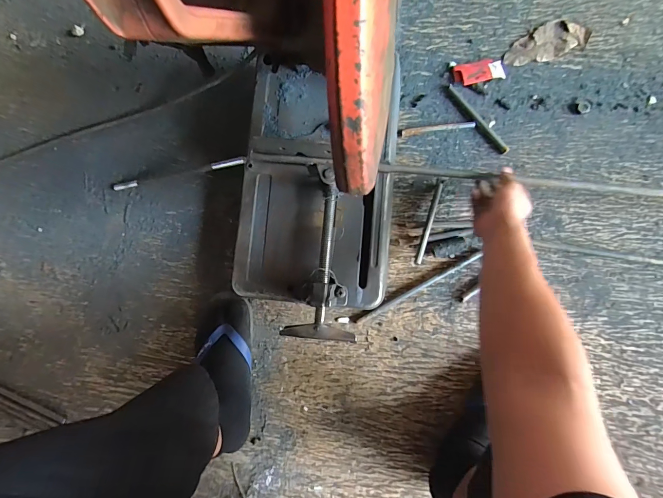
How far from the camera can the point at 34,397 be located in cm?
67.5

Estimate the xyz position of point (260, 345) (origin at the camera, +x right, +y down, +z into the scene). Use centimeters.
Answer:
(-13.1, 17.7, 63.1)

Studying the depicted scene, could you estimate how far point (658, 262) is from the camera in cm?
53.3

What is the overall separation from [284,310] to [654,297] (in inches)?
23.90

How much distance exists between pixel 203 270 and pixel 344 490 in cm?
46.6

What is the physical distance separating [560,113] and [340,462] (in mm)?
719

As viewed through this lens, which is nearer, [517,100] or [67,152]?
[517,100]

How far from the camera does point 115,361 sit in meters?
0.668

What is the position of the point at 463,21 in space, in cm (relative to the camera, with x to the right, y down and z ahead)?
(24.8, -42.6, 64.6)

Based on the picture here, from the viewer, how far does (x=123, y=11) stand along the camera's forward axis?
0.148 metres

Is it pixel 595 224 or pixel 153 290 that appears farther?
pixel 153 290

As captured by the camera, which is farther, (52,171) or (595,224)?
(52,171)

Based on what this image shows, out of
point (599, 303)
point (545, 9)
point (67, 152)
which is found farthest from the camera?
point (67, 152)

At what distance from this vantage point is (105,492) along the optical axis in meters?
0.305

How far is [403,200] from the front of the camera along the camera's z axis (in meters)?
0.624

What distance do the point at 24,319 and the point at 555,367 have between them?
0.895 meters

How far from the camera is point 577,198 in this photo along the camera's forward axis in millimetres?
575

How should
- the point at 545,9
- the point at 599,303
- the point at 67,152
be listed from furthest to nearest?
the point at 67,152 > the point at 545,9 > the point at 599,303

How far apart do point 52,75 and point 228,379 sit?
0.738 metres

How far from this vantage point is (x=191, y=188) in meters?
0.677

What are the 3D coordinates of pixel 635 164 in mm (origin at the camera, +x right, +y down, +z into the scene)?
(513, -141, 579)

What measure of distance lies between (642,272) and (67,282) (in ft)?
3.405

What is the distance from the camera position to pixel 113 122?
0.702 meters
